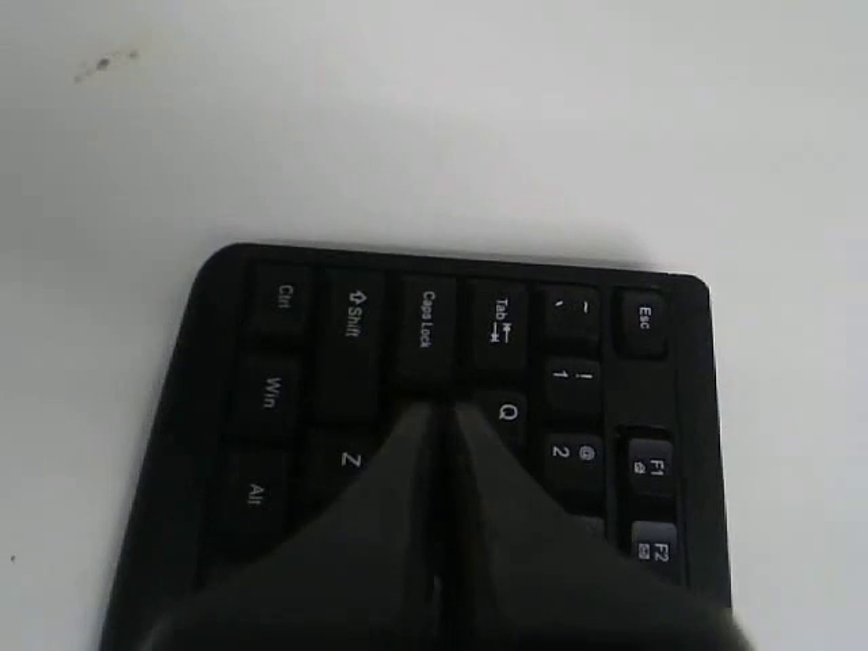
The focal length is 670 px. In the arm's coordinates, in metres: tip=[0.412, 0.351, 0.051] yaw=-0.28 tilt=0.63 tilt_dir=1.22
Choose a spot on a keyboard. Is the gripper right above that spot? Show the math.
Keyboard: pixel (305, 346)
Spot straight below the gripper: (421, 485)
Offset right in the picture ≈ -0.032 m
Offset up in the picture ≈ 0.035 m
Picture right, in the arm's axes = (cos(yaw), sin(yaw)) = (cos(-0.28), sin(-0.28)) = (0.961, -0.276)
Picture up, in the arm's axes = (-sin(yaw), cos(yaw)) = (0.276, 0.961)
Move = offset right × picture right + offset up × picture up = -0.032 × (0.961, -0.276) + 0.035 × (0.276, 0.961) = (-0.021, 0.042) m
New position = tip + move = (0.412, 0.351) + (-0.021, 0.042) = (0.391, 0.393) m
Distance to move = √((-0.021)² + 0.042²) = 0.047 m
Lined up (within 0.02 m)? 0.047 ≥ 0.02, so no
